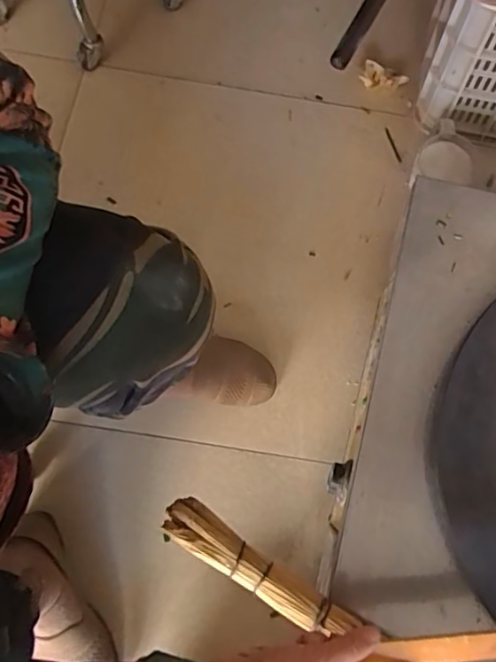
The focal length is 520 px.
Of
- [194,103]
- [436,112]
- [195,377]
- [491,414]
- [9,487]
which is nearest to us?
[9,487]

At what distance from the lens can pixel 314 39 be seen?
92.5 centimetres

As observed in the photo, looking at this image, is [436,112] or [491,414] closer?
[491,414]

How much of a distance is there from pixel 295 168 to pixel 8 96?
63.0 cm

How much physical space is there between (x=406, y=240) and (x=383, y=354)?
15.6 cm

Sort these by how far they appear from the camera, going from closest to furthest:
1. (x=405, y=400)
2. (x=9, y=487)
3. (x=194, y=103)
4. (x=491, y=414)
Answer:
(x=9, y=487) → (x=491, y=414) → (x=405, y=400) → (x=194, y=103)

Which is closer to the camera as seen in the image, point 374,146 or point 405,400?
point 405,400

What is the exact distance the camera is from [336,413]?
0.774 metres

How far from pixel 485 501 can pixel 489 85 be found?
0.602 m

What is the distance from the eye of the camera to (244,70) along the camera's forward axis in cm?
93.2

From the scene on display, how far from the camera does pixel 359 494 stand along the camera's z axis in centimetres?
58.4

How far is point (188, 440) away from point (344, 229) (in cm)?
41.2

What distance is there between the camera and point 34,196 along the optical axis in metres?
0.313

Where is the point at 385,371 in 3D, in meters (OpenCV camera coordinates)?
(0.171, 0.050, 0.623)

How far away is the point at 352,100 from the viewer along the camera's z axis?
89.4 cm

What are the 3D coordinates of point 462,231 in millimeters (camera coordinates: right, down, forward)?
(280, -129, 641)

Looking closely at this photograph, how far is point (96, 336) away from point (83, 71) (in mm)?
798

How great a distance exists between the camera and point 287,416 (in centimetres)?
78.1

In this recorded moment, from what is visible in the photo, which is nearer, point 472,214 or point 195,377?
point 472,214

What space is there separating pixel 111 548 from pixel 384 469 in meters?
0.411

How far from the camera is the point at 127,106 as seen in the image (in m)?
0.933

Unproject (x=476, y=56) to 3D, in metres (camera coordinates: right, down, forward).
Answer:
(0.318, -0.382, 0.680)

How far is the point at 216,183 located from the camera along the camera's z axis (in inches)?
34.80
